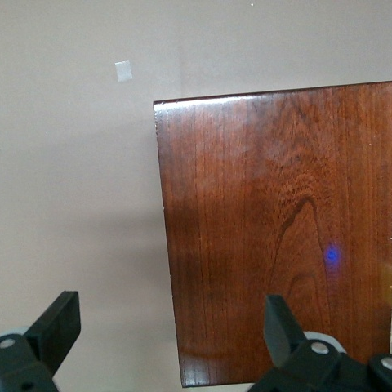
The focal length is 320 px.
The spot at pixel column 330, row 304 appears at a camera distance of 375 millimetres.
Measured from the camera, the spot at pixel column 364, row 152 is 345 millimetres away.
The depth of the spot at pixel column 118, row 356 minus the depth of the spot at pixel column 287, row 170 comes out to 257 millimetres.
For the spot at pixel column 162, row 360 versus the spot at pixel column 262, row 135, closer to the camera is the spot at pixel column 262, row 135.
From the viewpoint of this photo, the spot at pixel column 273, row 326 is 137 millimetres away.
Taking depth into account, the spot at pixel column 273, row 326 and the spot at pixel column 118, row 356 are 561 millimetres apart.
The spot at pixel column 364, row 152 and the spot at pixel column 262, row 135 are 111 millimetres apart.
